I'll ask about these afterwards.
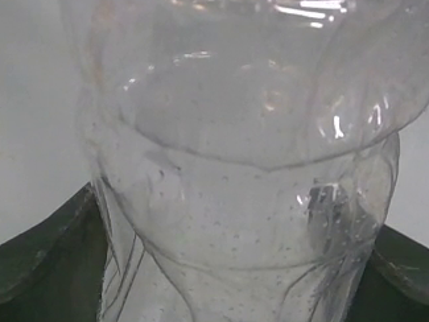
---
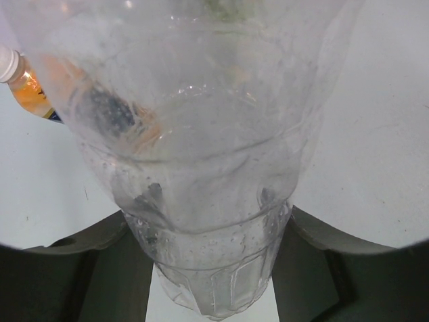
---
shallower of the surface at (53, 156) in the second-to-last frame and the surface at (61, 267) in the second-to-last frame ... surface at (61, 267) in the second-to-last frame
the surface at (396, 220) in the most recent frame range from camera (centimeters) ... 27.4
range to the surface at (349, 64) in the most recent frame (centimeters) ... 32.7
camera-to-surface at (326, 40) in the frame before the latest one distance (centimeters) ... 31.5
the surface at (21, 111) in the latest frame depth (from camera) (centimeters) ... 55.1
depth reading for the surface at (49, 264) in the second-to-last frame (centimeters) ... 9.5
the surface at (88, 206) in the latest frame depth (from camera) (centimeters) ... 43.0
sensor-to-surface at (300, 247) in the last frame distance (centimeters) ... 8.6
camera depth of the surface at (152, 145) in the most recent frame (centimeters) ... 29.6
